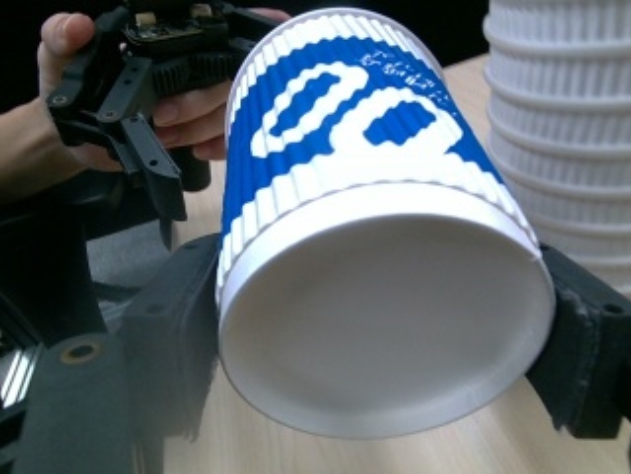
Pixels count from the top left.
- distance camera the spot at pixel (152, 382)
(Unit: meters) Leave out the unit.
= 0.07
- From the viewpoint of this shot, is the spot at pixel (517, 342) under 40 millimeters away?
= no
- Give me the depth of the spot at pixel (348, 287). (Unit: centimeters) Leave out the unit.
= 7
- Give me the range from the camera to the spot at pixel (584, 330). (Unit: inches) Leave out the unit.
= 3
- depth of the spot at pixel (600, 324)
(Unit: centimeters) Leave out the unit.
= 7
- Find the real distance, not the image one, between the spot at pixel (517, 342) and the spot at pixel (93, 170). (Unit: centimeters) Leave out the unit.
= 42
